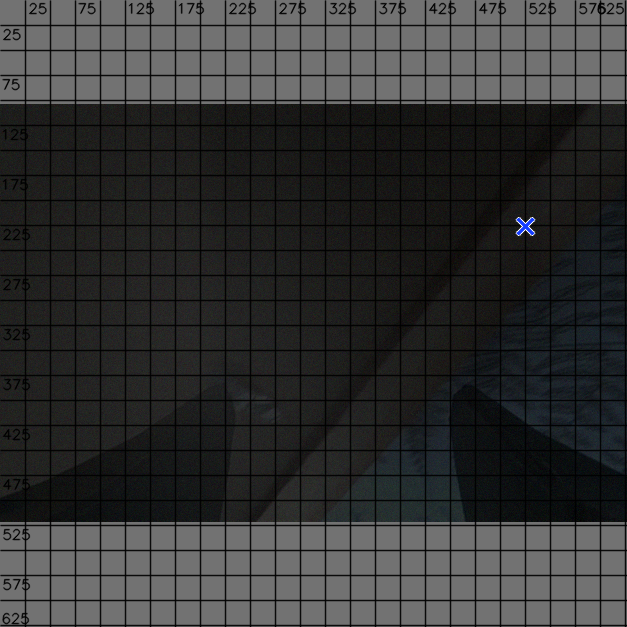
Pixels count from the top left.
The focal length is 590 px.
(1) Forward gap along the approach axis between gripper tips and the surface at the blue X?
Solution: Counting only the direction the gripper points, the surface at the blue X is ahead of the jaw tips by 0.022 m.
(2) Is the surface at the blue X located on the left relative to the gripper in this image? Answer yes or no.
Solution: no
